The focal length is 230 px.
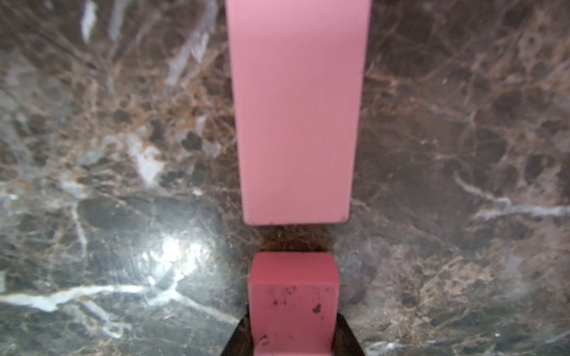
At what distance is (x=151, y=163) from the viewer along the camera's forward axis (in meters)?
0.072

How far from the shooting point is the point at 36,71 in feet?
0.208

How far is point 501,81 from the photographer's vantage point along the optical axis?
0.069 metres

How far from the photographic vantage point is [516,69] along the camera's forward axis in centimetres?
6.8

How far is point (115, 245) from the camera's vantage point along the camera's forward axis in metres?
0.080

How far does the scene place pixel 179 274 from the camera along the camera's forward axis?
0.279 ft

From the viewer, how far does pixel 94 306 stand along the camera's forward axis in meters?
0.088

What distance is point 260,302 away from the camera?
72 mm

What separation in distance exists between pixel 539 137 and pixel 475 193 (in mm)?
24

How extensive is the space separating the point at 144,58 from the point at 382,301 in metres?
0.115

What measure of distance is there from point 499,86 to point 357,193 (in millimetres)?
51

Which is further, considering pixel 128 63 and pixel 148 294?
pixel 148 294

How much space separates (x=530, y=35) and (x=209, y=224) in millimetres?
109

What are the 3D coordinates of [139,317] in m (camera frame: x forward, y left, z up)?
(0.091, 0.058, -0.052)

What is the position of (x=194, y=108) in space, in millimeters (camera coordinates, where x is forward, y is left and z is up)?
(68, 26, 18)

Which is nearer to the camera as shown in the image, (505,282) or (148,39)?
(148,39)

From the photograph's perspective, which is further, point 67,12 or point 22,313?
point 22,313

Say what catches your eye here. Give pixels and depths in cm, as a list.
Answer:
- light pink block (293,294): 7.1 cm
